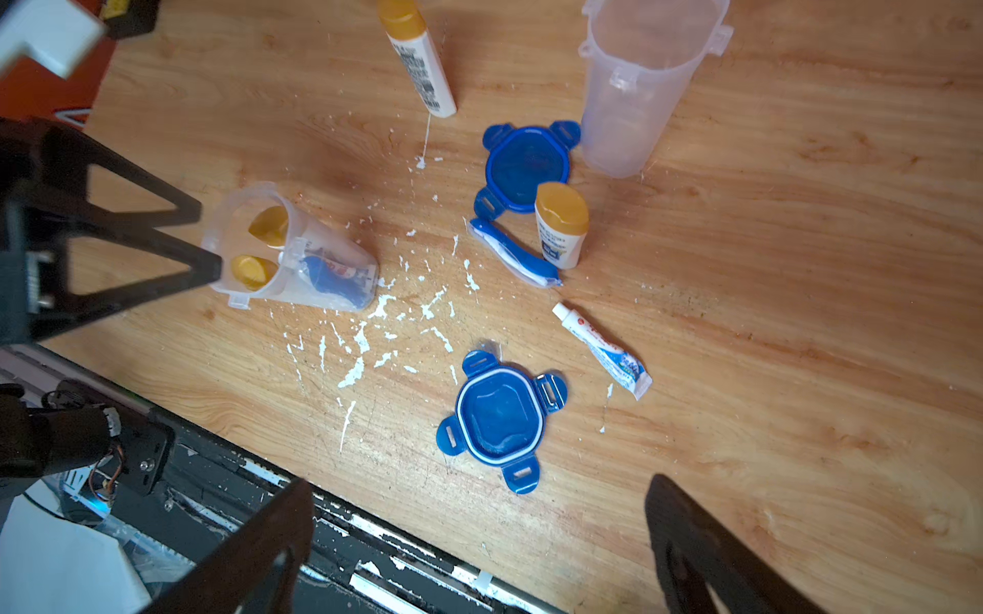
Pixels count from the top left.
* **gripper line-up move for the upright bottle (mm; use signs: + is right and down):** 52, -28
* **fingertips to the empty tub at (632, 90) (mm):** 235
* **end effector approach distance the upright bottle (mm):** 164
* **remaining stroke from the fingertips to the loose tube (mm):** 190
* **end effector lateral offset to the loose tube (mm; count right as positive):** 104
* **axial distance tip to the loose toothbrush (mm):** 261
